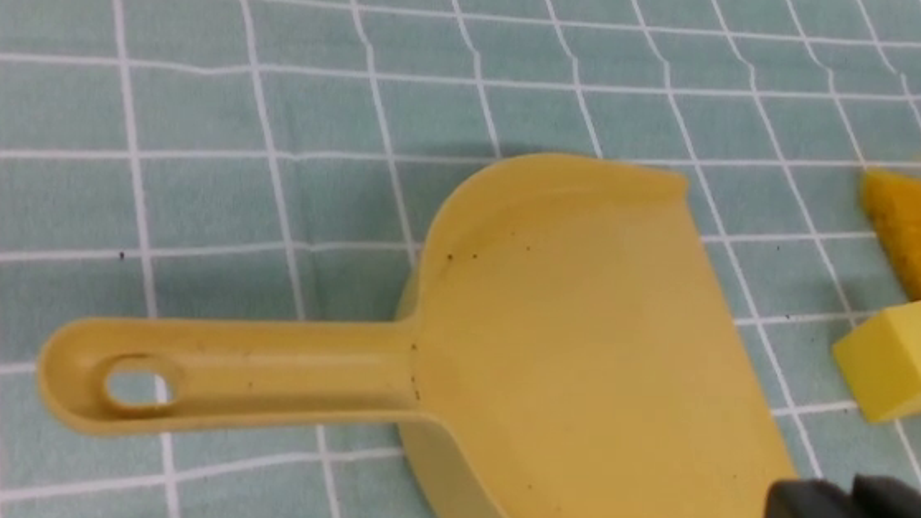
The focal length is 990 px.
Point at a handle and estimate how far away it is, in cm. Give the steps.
Location: (235, 373)
Edges: (38, 376), (411, 376)
Size in pixels = 411 - 38 = 373 px
Physical size ≈ 11.5 cm
Depth = focal length * physical size / size in pixels = 990 * 11.5 / 373 = 30.5 cm
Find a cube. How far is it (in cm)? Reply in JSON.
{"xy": [910, 357], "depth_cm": 43.8}
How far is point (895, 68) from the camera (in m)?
0.619
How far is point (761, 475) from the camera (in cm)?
42.2
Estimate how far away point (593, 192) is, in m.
0.467
